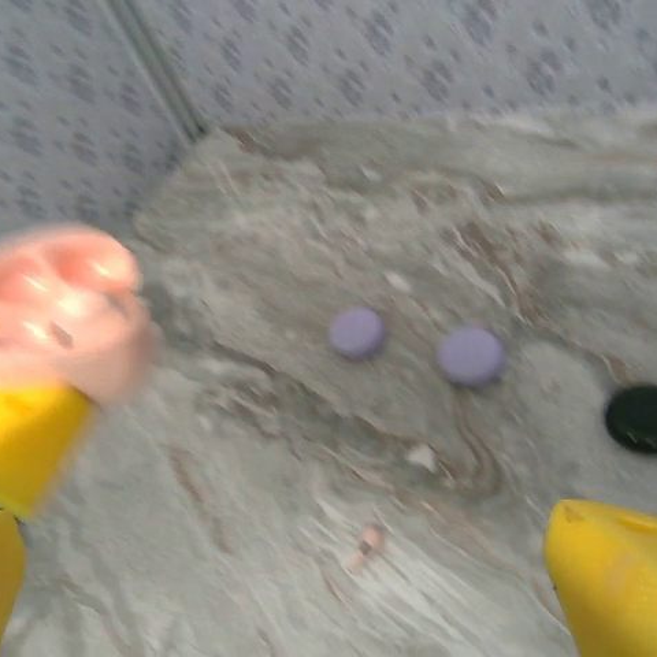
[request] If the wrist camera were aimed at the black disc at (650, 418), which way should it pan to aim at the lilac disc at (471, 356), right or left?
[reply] left
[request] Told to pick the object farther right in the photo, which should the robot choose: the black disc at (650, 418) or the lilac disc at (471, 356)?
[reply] the black disc
